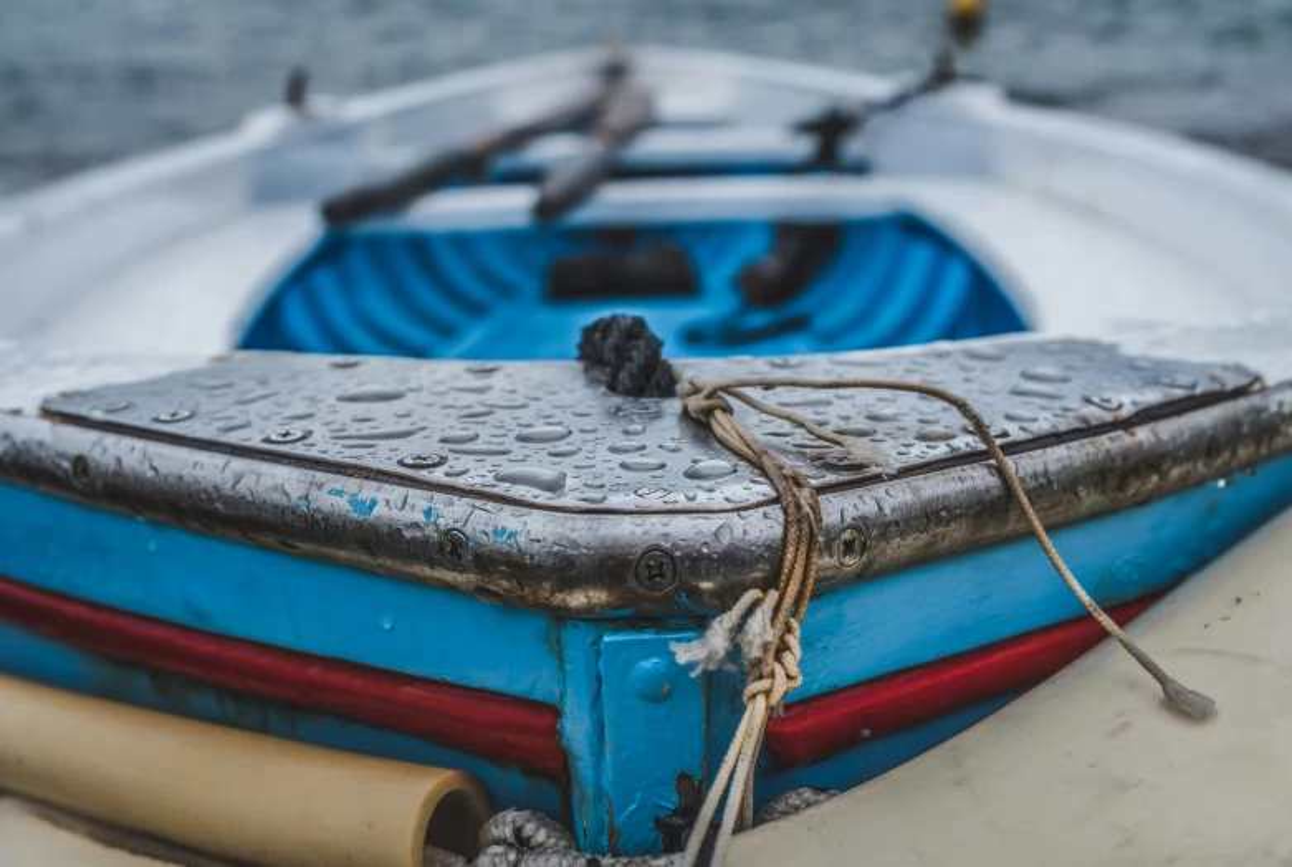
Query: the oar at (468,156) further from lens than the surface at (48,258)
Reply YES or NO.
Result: YES.
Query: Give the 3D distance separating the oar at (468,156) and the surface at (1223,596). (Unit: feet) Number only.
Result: 6.9
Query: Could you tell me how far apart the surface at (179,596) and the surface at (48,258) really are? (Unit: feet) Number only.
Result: 3.5
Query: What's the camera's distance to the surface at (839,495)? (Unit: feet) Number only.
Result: 4.3
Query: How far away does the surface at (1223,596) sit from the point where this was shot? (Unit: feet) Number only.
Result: 5.0
